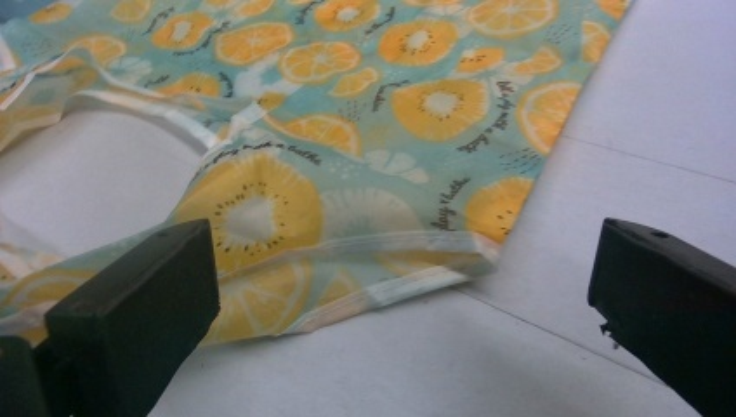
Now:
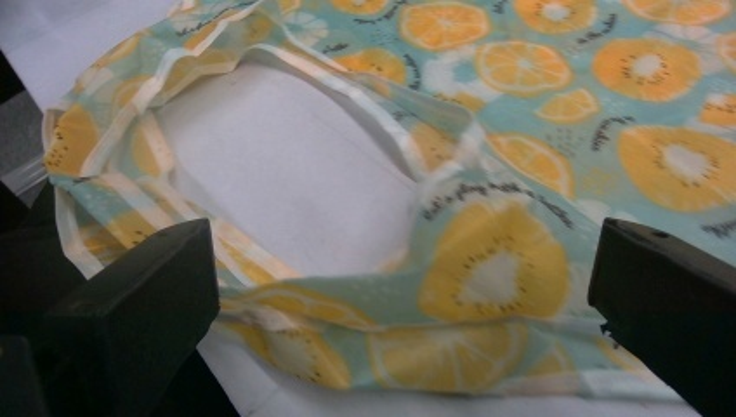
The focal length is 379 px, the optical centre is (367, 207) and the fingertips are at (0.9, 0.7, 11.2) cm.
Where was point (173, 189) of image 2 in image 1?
out of view
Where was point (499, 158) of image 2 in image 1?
[272, 130]
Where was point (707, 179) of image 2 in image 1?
[455, 111]
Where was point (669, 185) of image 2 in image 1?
[430, 123]
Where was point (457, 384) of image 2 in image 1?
[254, 329]
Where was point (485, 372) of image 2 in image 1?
[279, 311]
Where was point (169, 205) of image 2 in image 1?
out of view
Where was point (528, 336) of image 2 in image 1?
[313, 269]
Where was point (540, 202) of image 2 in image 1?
[290, 150]
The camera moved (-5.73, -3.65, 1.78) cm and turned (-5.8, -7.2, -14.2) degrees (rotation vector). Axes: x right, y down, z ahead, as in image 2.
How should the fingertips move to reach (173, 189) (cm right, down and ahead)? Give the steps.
In image 1: out of view, so can't triangulate
Estimated depth ~ 16.9 cm
Right of the camera = (x - centre x) * depth / focal length = (173 - 367) * 16.9 / 379 = -8.7 cm
Down from the camera = (y - centre y) * depth / focal length = (189 - 207) * 16.9 / 379 = -0.8 cm
Offset = (right, down, depth) - fingertips = (-8.7, -0.8, 16.9) - (0.9, 0.7, 11.2) = (-9.6, -1.5, 5.7) cm
Between the fingers? no
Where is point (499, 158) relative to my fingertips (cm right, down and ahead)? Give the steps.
In image 1: (272, 130)
Lens distortion: small
Corrected for the turn = (272, 130) rotated by (5.8, 7.2, 14.2) degrees = (345, 76)
Disparity in x = 345 - 499 = -154 px
Pixels from centre = 345 - 367 = -22 px
Depth = (focal length * move right - pixels from centre * move ahead) / disparity = (379 * (-5.73) - (-22) * 1.78) / (-154) = (-2171.67 - (-39.16)) / (-154) = -2132.51 / (-154) = 13.8 cm
Right of the camera = (x - centre x) * depth / focal length = (499 - 367) * 13.8 / 379 = 4.8 cm
Down from the camera = (y - centre y) * depth / focal length = (158 - 207) * 13.8 / 379 = -1.8 cm
Offset = (right, down, depth) - fingertips = (4.8, -1.8, 13.8) - (0.9, 0.7, 11.2) = (3.9, -2.5, 2.6) cm
Between the fingers? no
